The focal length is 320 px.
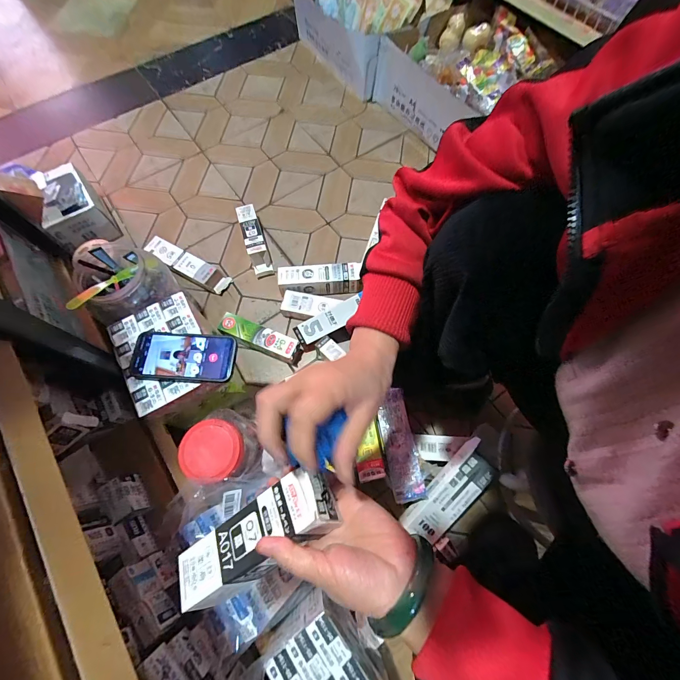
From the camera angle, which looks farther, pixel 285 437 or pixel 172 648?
pixel 172 648

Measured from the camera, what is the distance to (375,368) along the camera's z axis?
286 millimetres

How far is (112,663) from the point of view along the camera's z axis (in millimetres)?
242

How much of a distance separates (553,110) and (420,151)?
2.743ft

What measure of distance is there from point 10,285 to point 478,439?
79.6 centimetres

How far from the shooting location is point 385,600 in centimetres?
22.6

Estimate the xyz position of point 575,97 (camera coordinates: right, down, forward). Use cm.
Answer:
(14.0, -14.4, 19.3)

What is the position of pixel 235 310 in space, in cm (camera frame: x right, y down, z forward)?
(-25.1, -6.9, 77.5)

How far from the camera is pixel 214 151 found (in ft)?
3.08

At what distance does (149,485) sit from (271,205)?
703mm

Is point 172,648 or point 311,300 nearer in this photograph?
point 172,648

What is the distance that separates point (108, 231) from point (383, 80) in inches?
33.40

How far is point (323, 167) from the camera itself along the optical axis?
922 mm

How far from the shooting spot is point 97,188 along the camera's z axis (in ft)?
2.90

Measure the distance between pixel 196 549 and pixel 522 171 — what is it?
1.363 ft

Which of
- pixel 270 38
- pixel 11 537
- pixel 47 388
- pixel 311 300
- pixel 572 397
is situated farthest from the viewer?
pixel 270 38

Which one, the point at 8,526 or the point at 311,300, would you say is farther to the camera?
the point at 311,300

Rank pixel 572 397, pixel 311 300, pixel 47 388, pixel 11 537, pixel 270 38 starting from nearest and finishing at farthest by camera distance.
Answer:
1. pixel 572 397
2. pixel 11 537
3. pixel 47 388
4. pixel 311 300
5. pixel 270 38

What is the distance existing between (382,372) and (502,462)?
1.352 feet

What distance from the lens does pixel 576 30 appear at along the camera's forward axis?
29.74 inches

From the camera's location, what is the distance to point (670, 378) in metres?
0.18

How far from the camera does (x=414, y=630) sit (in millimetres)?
222

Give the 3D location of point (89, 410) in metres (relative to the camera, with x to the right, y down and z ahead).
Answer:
(-0.400, 0.113, 0.517)
